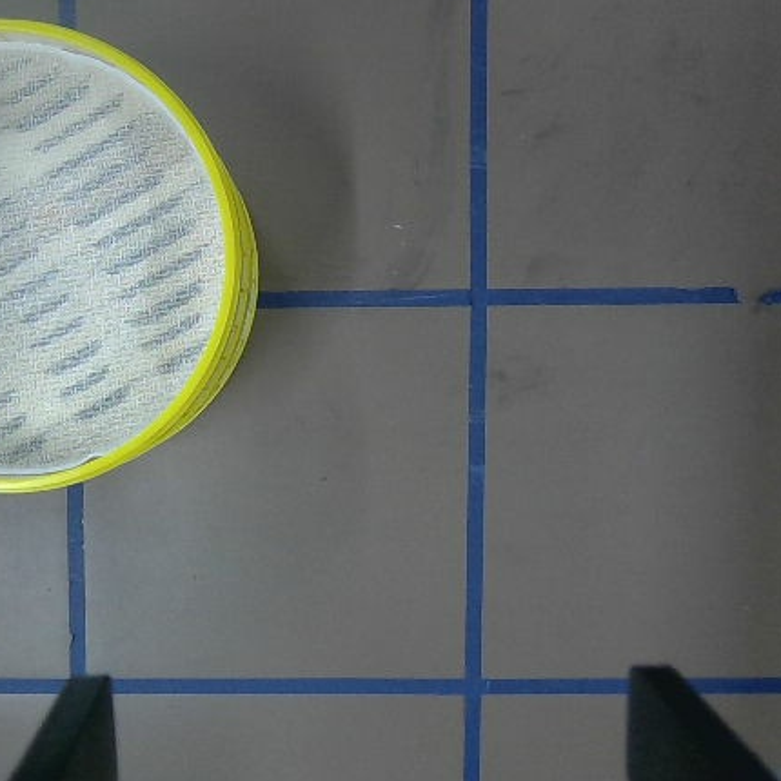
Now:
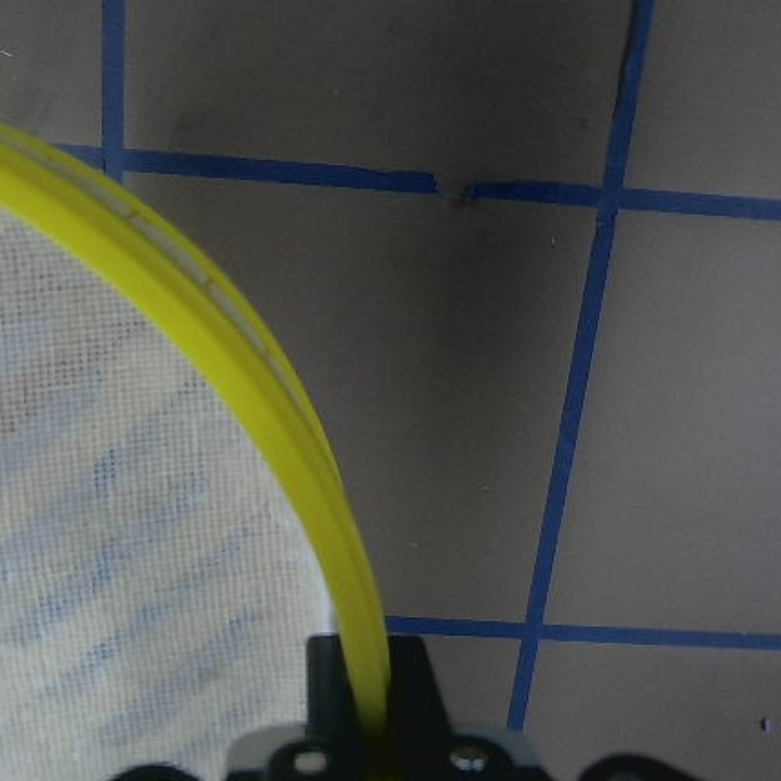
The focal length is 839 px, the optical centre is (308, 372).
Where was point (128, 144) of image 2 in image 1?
[490, 285]
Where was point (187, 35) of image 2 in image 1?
[535, 201]
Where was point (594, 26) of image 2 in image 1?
out of view
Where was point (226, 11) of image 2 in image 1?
[563, 181]
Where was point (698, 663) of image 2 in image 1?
out of view
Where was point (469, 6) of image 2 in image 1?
[749, 160]
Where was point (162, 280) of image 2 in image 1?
moved
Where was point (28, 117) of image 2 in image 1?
[413, 271]
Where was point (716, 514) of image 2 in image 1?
out of view
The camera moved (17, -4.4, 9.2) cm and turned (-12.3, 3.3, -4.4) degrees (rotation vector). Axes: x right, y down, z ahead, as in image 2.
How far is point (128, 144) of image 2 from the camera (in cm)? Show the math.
Same point in image 1: (490, 285)
Lens distortion: small
With the camera's turn undone = (490, 285) rotated by (12.3, -3.3, 4.4) degrees = (460, 111)
Disparity in x = 460 - 128 = 332 px
Pixels from centre = 460 - 308 = 152 px
Depth = (focal length * move right - pixels from centre * move ahead) / disparity = (839 * 17 - 152 * 9.2) / 332 = (14263 - 1398.4) / 332 = 12864.6 / 332 = 38.7 cm
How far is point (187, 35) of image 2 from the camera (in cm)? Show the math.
Same point in image 1: (535, 201)
Lens distortion: small
With the camera's turn undone = (535, 201) rotated by (12.3, -3.3, 4.4) degrees = (517, 24)
Disparity in x = 517 - 187 = 330 px
Pixels from centre = 517 - 308 = 209 px
Depth = (focal length * move right - pixels from centre * move ahead) / disparity = (839 * 17 - 209 * 9.2) / 330 = (14263 - 1922.8) / 330 = 12340.2 / 330 = 37.4 cm
